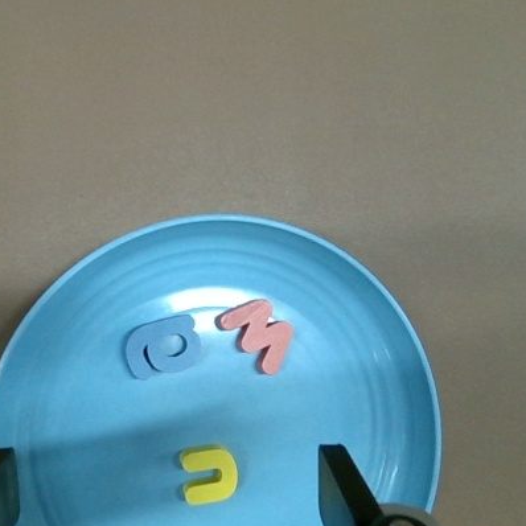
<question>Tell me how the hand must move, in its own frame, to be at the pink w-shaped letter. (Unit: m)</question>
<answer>Roughly 0.037 m to the right, 0.020 m up and 0.072 m forward.</answer>
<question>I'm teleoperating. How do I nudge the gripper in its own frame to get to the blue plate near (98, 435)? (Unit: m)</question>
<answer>In gripper coordinates, the offset from the fingertips to the blue plate near (98, 435) is 0.034 m to the left, 0.020 m down and 0.056 m forward.</answer>
